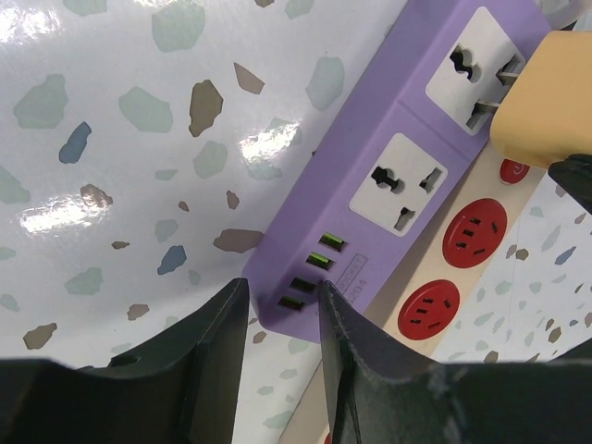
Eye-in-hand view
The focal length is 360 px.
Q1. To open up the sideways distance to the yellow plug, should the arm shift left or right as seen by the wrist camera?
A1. left

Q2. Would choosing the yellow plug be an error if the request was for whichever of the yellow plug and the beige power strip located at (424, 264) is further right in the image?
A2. no

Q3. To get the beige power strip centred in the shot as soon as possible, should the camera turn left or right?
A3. right

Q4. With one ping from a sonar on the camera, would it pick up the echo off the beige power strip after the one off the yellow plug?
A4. yes

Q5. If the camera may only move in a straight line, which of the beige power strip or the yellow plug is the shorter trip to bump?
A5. the yellow plug

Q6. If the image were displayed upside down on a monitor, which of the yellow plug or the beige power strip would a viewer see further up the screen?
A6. the beige power strip

